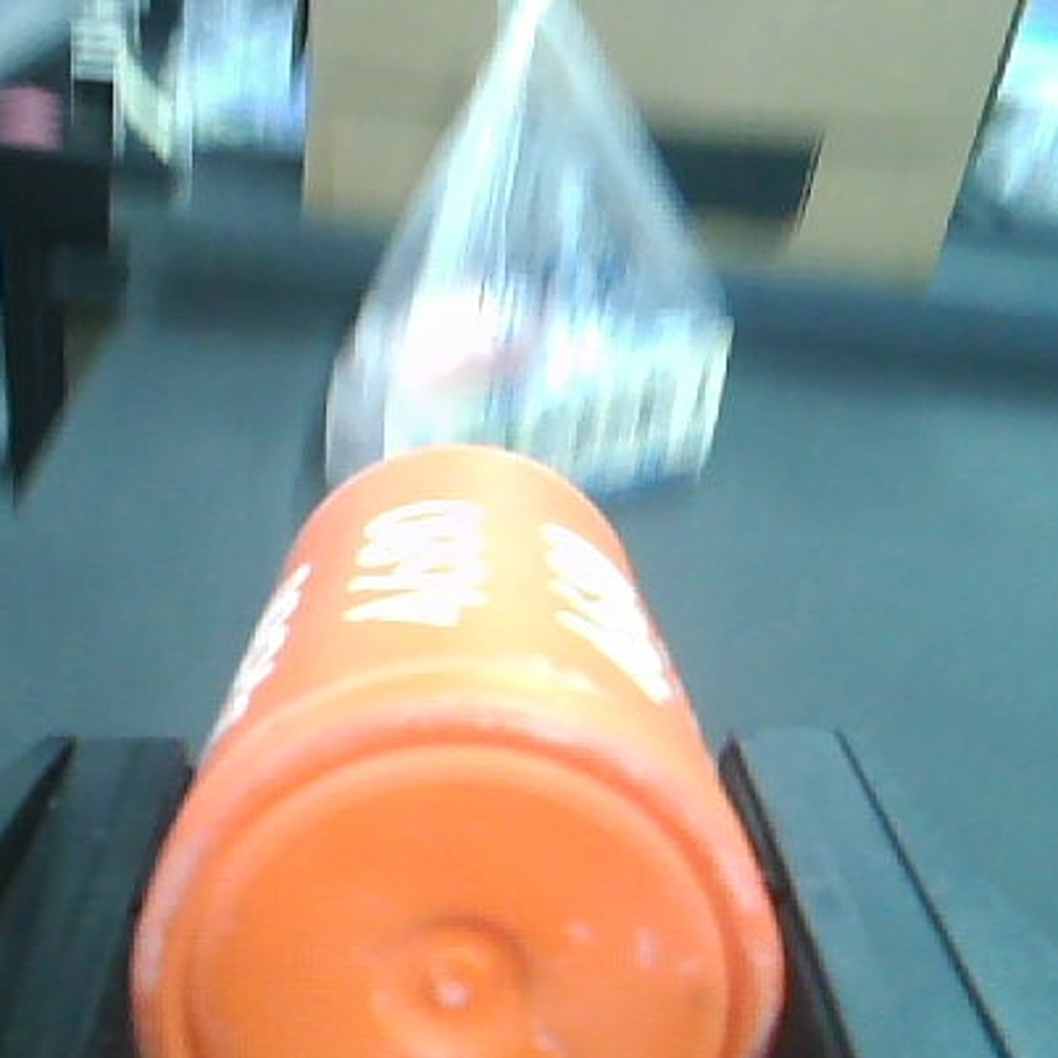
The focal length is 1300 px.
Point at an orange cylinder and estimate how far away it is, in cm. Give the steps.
Pixel: (459, 746)
Edge pixels: (190, 790), (725, 790)
Apparent size = 725 - 190 = 535 px
Real size: about 3.6 cm
Distance = focal length * real size / apparent size = 1300 * 3.6 / 535 = 8.7 cm
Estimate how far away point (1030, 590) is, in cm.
74.8
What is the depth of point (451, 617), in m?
0.097
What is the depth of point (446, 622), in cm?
9.7
